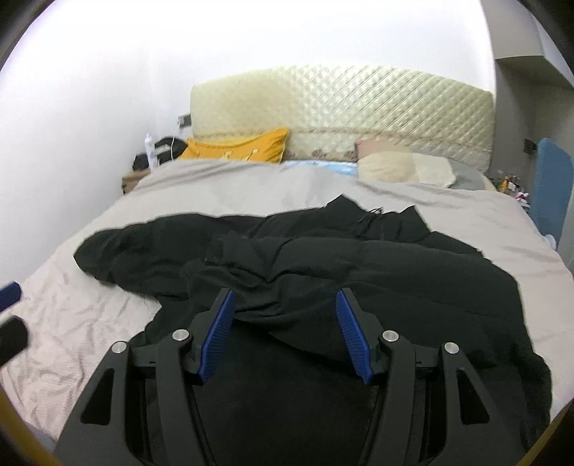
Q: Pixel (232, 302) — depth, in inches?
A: Pixel (232, 302) sits about 4.4 in away.
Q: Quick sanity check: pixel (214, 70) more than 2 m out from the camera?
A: No
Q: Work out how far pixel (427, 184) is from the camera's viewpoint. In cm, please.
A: Depth: 63.9 cm.
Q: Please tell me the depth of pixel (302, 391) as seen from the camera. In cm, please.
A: About 16.8 cm from the camera.
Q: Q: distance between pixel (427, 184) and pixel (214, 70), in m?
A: 1.312 m or so.
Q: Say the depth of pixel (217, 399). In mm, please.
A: I'd say 161 mm.
